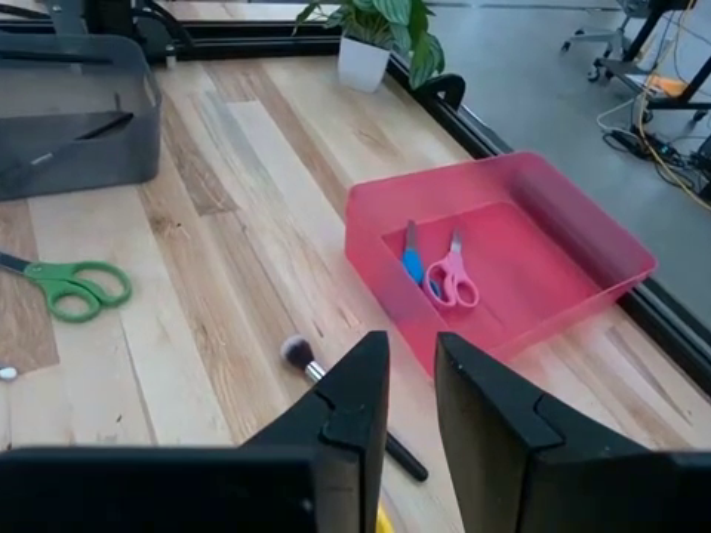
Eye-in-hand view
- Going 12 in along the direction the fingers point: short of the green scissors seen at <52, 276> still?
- no
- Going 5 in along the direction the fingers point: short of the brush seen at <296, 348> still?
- yes
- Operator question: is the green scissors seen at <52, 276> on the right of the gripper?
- no
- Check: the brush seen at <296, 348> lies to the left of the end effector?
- yes
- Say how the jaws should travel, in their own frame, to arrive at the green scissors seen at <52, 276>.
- left by 10.0 in; down by 3.1 in; forward by 9.7 in
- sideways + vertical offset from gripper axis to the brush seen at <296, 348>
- left by 2.5 in; down by 5.1 in
